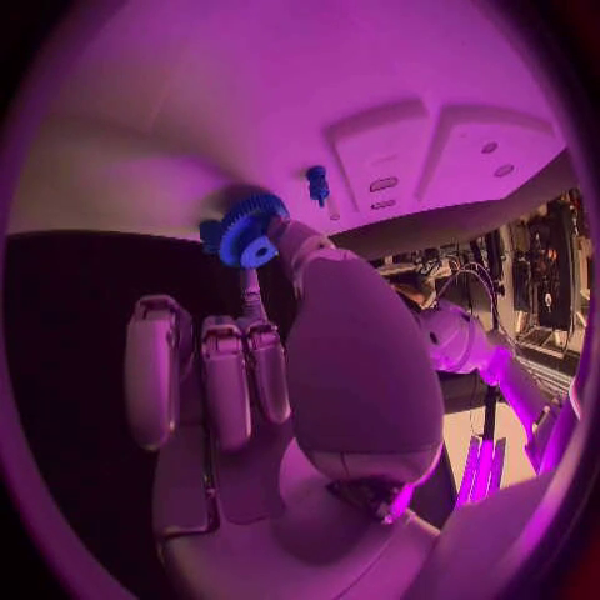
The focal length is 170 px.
How far away from the viewer does the small blue peg at (x=318, y=184) sit? -> The estimated depth of the small blue peg at (x=318, y=184) from the camera is 102 millimetres.
Range to the spot at pixel (x=330, y=116)? -> From where the picture was taken, the spot at pixel (x=330, y=116) is about 61 millimetres away.
What's the distance between the spot at pixel (x=174, y=236) and the small blue peg at (x=318, y=184)? -> The estimated distance from the small blue peg at (x=318, y=184) to the spot at pixel (x=174, y=236) is 144 millimetres.
The spot at pixel (x=188, y=151) is how far from the spot at pixel (x=290, y=125)? -> In the real scene, the spot at pixel (x=290, y=125) and the spot at pixel (x=188, y=151) are separated by 52 millimetres, point to point.
In this image, which is closer: the spot at pixel (x=188, y=151) or the spot at pixel (x=174, y=236)? -> Between the spot at pixel (x=188, y=151) and the spot at pixel (x=174, y=236), the one that comes first in depth is the spot at pixel (x=188, y=151).
Roughly how far is the spot at pixel (x=330, y=116) from the spot at pixel (x=380, y=213) in the actual scene? -> Measured point to point, the spot at pixel (x=330, y=116) and the spot at pixel (x=380, y=213) are 133 millimetres apart.
Checking: how far is the spot at pixel (x=290, y=125) from my camera right now? -> Looking through the camera, the spot at pixel (x=290, y=125) is about 64 millimetres away.
